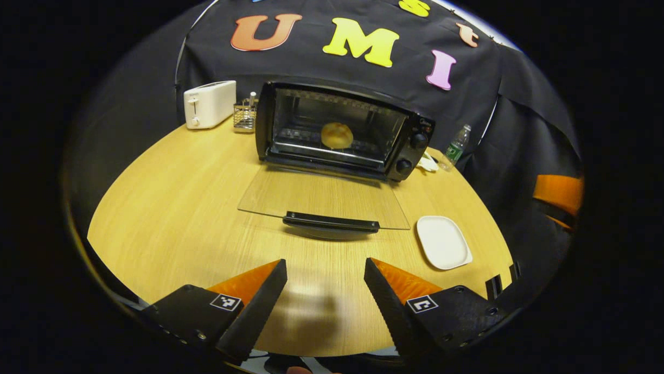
the depth at the white plate at pixel (444,242)?

About 27.5 cm

Find the real distance, not the image one, between the toaster at pixel (209,103) and the electric oven at pixel (407,148).

About 54.4 cm

Report the depth value at the toaster at pixel (209,103).

About 35.2 cm

How far are the white plate at pixel (444,242) and the spot at pixel (206,94) from each other?

About 71.9 cm

For this image, is the camera closer to the spot at pixel (285,141) or not, when compared with the spot at pixel (372,227)? (Y/N)

N

Which of these two is further from the camera: the spot at pixel (377,265), the spot at pixel (206,94)?

The spot at pixel (206,94)

Would you say the electric oven at pixel (407,148) sits under 40 cm away from the camera? (Y/N)

Y

